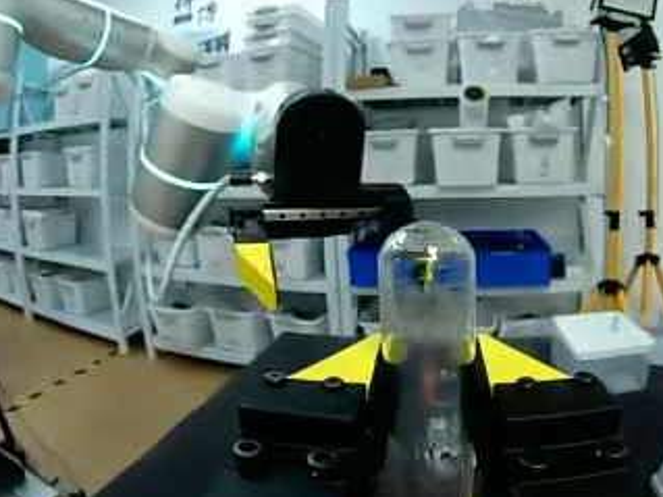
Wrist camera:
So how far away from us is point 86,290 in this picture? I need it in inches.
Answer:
around 104.9 in
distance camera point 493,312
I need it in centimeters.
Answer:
around 204.1 cm
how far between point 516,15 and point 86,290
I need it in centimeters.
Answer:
around 316.1 cm
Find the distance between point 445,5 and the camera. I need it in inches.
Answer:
around 80.8 in
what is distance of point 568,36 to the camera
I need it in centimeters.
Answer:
around 143.6 cm
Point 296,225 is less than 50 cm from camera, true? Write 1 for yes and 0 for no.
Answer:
1
